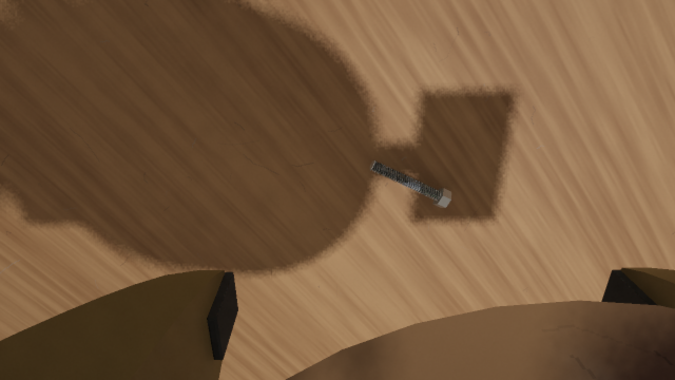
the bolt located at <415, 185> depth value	14.7 cm
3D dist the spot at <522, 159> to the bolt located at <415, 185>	4.0 cm
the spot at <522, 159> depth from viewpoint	14.9 cm
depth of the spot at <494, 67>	13.5 cm
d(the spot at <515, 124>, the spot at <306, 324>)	11.6 cm
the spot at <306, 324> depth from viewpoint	17.8 cm
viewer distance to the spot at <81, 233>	15.9 cm
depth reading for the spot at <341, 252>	16.3 cm
